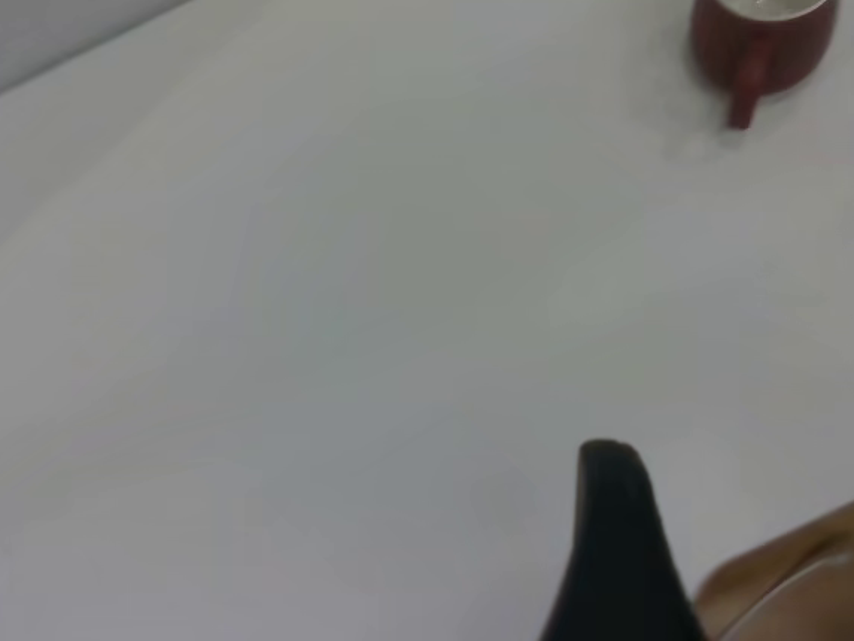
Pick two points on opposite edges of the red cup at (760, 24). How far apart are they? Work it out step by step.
Physical size ≈ 8.7 cm
Opposite edges: (695, 8), (828, 41)
Size in the image = √((828 - 695)² + (41 - 8)²) = 137 px
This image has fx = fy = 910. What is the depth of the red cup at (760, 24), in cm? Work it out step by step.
Distance = focal length · physical size / size in the image = 910 · 8.7 / 137 = 57.8 cm
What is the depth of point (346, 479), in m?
0.597
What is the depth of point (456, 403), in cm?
60.2
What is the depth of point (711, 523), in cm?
55.3
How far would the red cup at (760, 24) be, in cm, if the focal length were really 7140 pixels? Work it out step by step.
Distance = focal length · physical size / size in the image = 7140 · 8.7 / 137 = 453.4 cm
